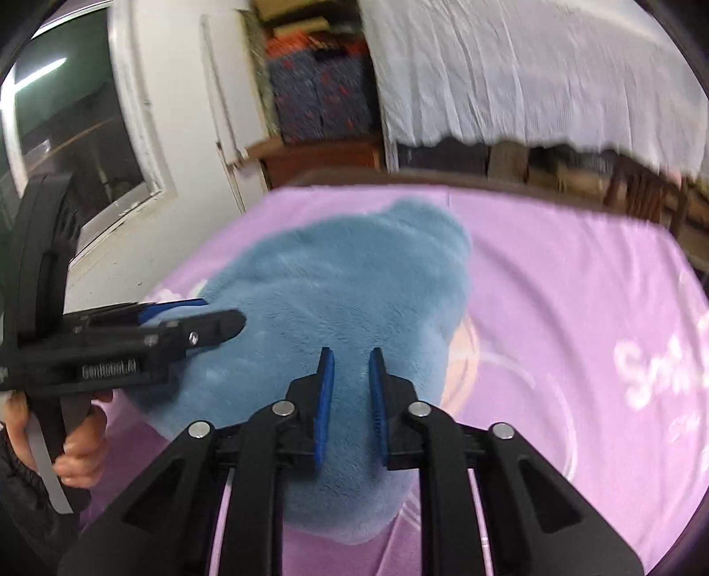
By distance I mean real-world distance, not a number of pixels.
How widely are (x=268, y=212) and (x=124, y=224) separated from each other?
0.856 meters

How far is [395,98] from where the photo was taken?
835 millimetres

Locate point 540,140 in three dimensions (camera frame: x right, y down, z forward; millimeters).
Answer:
(705, -558, 709)

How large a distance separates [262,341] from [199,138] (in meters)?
1.283

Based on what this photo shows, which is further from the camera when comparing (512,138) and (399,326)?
(512,138)

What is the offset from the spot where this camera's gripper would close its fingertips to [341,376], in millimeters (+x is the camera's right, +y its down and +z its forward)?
(-5, 0, -16)

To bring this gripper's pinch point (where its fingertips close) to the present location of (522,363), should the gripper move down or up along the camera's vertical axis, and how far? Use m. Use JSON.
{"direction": "down", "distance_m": 0.026}

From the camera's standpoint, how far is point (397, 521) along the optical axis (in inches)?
4.93

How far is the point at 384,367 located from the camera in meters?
0.102

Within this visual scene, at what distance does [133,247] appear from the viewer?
0.843 metres

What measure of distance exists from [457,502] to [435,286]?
12.2 centimetres

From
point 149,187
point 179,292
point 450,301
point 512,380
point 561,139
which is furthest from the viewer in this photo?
point 149,187

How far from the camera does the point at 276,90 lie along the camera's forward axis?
44.90 inches

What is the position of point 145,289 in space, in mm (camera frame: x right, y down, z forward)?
(-864, -9, 917)

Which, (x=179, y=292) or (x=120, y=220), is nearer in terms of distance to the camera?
(x=179, y=292)

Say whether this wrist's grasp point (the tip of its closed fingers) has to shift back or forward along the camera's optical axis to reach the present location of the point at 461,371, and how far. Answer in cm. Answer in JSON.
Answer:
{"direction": "forward", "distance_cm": 7.6}

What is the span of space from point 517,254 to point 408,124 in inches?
32.95

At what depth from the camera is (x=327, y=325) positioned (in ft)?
0.431

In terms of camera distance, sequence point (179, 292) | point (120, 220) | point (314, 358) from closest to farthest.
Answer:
point (314, 358) → point (179, 292) → point (120, 220)

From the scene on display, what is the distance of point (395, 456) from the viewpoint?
63 mm

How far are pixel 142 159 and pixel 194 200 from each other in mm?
339

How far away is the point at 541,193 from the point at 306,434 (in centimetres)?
58.8

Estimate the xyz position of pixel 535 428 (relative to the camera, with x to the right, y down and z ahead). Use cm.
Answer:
(14.1, 10.4, 15.3)

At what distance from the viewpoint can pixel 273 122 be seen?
49.53 inches

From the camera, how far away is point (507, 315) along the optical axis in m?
0.237

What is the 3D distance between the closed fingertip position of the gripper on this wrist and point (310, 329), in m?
0.027

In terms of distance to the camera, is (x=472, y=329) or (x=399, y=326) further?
(x=472, y=329)
